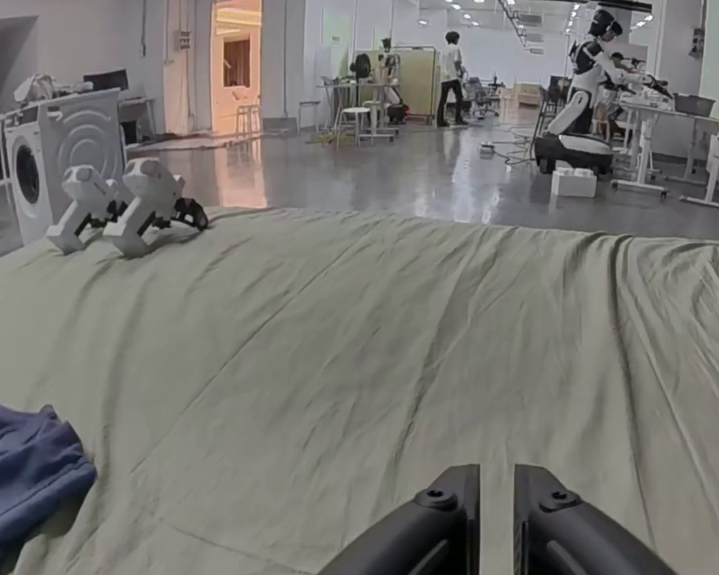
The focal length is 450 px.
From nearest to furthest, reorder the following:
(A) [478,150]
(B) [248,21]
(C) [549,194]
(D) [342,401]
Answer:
(D) [342,401]
(C) [549,194]
(A) [478,150]
(B) [248,21]

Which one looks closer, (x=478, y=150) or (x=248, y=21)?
(x=478, y=150)

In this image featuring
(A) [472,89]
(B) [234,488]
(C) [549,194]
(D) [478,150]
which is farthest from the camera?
(A) [472,89]

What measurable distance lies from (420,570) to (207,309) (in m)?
0.594

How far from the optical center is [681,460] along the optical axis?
297 mm

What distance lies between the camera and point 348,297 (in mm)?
631

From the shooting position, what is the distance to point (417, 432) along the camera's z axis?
0.382 m

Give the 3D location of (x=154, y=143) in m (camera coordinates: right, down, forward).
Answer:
(-3.303, -2.149, 6.608)

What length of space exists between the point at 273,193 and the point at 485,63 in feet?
13.780

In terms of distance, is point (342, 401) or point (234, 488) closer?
point (234, 488)

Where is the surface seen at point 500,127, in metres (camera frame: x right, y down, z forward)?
(1.859, -2.238, 5.835)

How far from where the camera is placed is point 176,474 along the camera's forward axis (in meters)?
0.354

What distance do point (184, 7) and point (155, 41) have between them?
77.1 cm

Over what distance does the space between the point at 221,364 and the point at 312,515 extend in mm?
233

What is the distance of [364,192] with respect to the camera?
11.444 ft

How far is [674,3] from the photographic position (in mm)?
3749

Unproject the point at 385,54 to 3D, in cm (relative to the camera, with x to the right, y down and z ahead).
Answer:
(21.0, -337.9, 615.2)

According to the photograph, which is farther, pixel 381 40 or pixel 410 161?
pixel 381 40

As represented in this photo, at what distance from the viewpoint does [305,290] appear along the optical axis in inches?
26.03

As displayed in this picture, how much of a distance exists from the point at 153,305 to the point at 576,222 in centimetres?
252.8

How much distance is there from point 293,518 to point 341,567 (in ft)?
0.895

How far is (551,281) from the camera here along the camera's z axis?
0.631 meters

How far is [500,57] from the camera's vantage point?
19.276ft
